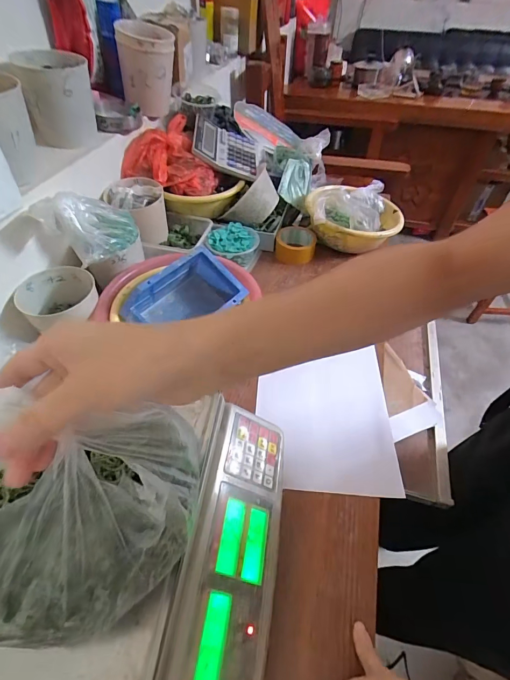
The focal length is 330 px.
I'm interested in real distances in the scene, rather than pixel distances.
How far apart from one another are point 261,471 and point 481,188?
2543 mm

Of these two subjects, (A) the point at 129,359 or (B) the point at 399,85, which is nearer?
(A) the point at 129,359

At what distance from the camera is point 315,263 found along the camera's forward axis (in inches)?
31.14

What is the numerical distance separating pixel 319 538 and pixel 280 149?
888 mm

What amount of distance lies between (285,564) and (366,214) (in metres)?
0.67

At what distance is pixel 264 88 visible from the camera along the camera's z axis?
131.7 cm

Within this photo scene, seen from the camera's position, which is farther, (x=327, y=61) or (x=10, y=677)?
(x=327, y=61)

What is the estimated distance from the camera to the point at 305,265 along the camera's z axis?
77.9cm

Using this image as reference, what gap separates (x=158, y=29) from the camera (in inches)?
28.48

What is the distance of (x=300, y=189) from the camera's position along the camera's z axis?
0.87m

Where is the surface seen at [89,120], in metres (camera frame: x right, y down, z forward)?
(-0.312, -0.414, 0.632)

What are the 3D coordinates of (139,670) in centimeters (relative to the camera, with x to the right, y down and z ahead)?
(-8.6, 24.5, 24.8)

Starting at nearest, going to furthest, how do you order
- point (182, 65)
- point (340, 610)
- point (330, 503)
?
point (340, 610)
point (330, 503)
point (182, 65)

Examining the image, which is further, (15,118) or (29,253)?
(29,253)

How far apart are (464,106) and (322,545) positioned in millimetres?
2208

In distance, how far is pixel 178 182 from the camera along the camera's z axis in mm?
721

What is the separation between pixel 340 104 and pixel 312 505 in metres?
1.88

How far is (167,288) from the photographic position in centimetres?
58.6

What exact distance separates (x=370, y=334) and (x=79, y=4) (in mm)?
819

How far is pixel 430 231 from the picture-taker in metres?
2.33

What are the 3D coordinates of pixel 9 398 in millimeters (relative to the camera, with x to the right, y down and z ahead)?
(-135, 32, 184)

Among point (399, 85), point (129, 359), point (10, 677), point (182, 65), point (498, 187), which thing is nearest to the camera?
point (129, 359)

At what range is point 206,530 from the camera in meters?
0.33
